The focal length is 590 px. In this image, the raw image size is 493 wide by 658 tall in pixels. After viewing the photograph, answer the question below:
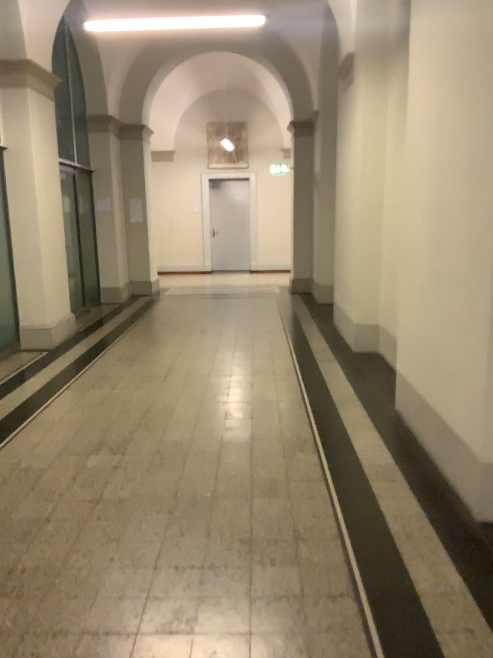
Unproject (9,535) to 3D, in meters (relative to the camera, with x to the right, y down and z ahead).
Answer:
(-1.09, 0.96, 2.74)

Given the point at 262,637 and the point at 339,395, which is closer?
the point at 262,637

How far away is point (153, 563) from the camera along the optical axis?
2500 millimetres

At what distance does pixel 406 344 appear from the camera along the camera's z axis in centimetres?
416

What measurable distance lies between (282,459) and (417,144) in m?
2.17

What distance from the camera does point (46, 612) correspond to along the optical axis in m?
2.21

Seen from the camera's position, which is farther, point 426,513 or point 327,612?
point 426,513

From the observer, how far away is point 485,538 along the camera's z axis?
8.67 ft

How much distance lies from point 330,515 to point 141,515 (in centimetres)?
92

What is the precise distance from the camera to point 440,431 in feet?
11.0

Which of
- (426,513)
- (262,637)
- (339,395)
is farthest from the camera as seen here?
(339,395)

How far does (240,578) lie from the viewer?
240 cm

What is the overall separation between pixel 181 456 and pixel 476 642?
200 cm

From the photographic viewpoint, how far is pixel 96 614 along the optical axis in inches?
86.1

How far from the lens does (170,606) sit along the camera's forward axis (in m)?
2.23

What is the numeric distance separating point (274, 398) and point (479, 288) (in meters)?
2.29

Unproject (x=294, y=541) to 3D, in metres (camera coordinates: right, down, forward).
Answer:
(0.21, 0.95, 2.67)

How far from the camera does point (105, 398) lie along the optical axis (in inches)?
188

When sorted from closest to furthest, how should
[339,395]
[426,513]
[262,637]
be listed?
[262,637], [426,513], [339,395]

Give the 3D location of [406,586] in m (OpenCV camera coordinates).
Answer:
(0.62, 1.00, 2.31)

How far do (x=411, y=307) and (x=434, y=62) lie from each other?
1.51 metres

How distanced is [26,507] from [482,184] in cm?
270
